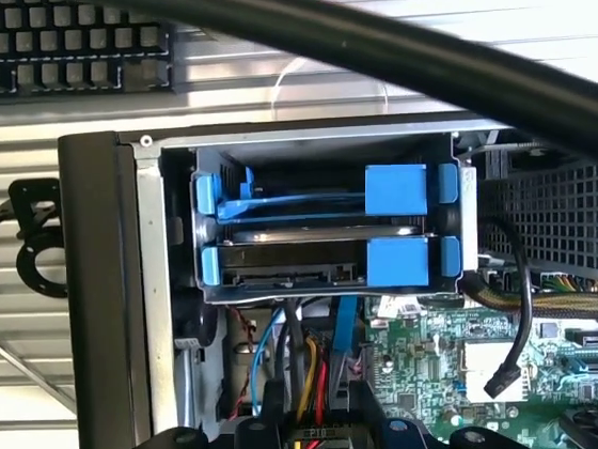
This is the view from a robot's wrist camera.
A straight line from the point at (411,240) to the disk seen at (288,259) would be 55 mm long.
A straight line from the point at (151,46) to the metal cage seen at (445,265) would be 268 mm long.
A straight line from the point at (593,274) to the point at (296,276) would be 130 mm long.
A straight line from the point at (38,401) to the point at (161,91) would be 293 mm long.
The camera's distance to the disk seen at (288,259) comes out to 190 mm.
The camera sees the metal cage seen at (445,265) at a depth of 178 mm.
